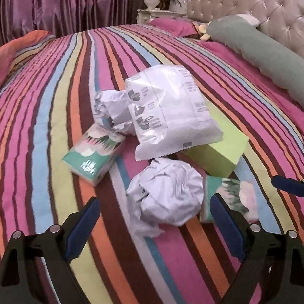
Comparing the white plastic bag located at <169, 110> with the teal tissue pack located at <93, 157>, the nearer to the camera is the white plastic bag.
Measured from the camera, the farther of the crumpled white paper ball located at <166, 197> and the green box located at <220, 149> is the green box.
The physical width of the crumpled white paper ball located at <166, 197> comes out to 6.8 cm.
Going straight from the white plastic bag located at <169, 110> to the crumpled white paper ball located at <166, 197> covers 7.7 cm.
